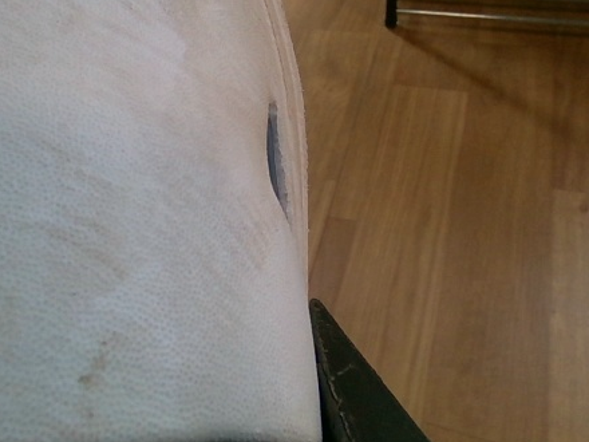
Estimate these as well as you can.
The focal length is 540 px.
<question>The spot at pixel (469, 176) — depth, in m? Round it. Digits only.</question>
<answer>0.66</answer>
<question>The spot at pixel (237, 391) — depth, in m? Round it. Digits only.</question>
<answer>0.06</answer>
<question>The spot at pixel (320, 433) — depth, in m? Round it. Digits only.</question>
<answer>0.07</answer>
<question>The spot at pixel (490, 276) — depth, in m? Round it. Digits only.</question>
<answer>0.58</answer>
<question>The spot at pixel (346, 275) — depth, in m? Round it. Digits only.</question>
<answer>0.60</answer>
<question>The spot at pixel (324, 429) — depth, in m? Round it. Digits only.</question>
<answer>0.07</answer>
